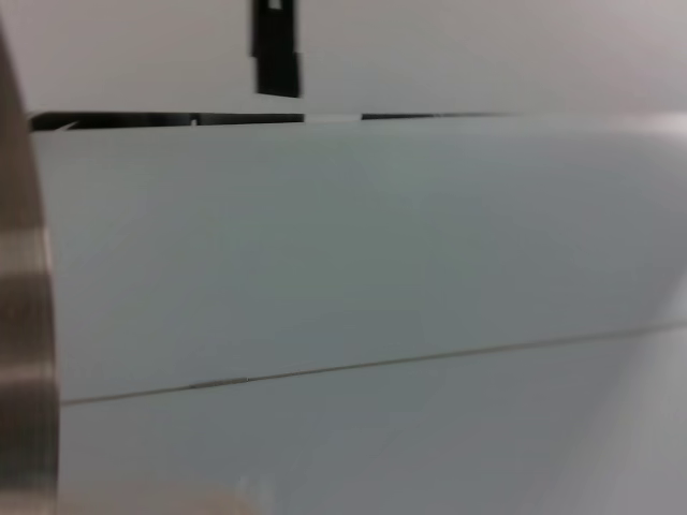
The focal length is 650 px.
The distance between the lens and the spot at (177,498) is 47.7cm.
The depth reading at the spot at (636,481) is 53.5cm.
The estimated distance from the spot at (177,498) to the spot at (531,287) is 38.9cm.
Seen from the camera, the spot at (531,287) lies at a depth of 66.2cm.
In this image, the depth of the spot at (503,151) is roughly 78.8cm.
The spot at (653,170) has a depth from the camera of 78.7cm.
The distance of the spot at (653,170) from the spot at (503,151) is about 17.9cm.
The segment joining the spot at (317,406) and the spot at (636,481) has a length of 26.7cm.
